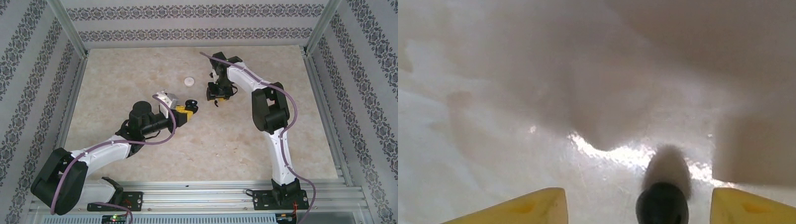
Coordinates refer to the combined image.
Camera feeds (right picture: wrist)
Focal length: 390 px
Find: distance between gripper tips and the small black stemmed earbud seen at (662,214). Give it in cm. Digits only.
0.6

